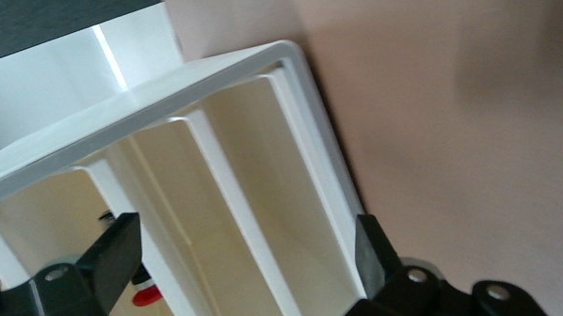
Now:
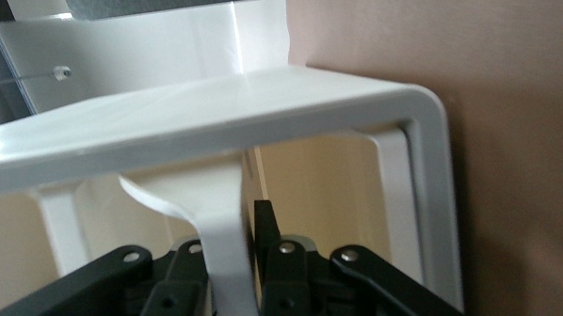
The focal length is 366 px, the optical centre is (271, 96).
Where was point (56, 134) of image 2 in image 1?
[57, 139]
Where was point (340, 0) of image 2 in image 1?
[219, 1]
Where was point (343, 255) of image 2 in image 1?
on the gripper
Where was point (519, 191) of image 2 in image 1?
[341, 76]
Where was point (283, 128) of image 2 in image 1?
[219, 81]
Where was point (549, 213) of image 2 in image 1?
[353, 79]
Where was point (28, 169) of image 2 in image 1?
[74, 148]
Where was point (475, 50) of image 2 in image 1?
[305, 13]
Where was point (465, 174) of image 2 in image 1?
[321, 81]
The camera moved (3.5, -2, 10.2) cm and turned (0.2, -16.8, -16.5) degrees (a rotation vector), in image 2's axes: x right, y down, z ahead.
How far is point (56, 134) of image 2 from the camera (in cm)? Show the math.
Match in image 1: (57, 139)
Lens distortion: small
With the camera's turn undone = (57, 139) rotated by (-0.2, 16.8, 16.5) degrees = (179, 94)
Disparity in x = 179 - 56 = 123 px
Pixels from centre = 179 - 271 = -92 px
Depth = (focal length * move right - pixels from centre * move ahead) / disparity = (366 * 3.5 - (-92) * 10.2) / 123 = (1281 - (-938.4)) / 123 = 2219.4 / 123 = 18.0 cm
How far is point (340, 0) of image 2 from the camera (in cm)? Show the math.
Match in image 1: (219, 1)
Lens distortion: small
With the camera's turn undone = (219, 1) rotated by (-0.2, 16.8, 16.5) degrees = (355, 6)
Disparity in x = 355 - 340 = 15 px
Pixels from centre = 355 - 271 = 84 px
Depth = (focal length * move right - pixels from centre * move ahead) / disparity = (366 * 3.5 - 84 * 10.2) / 15 = (1281 - 856.8) / 15 = 424.2 / 15 = 28.3 cm
